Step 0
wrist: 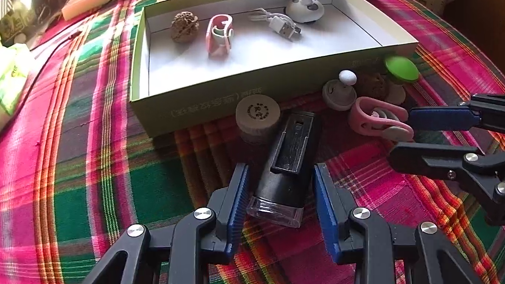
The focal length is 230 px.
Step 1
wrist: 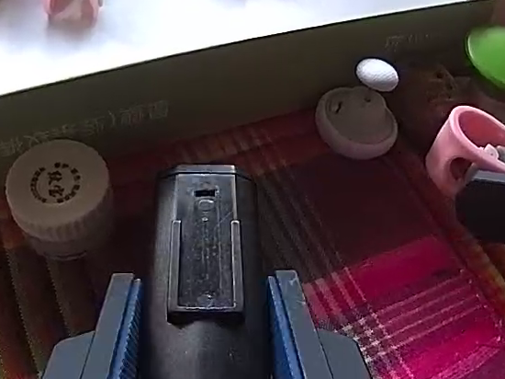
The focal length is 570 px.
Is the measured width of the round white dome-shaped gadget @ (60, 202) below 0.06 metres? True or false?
true
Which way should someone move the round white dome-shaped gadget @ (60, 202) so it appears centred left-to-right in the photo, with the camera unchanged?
right
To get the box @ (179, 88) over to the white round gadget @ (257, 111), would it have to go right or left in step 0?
right
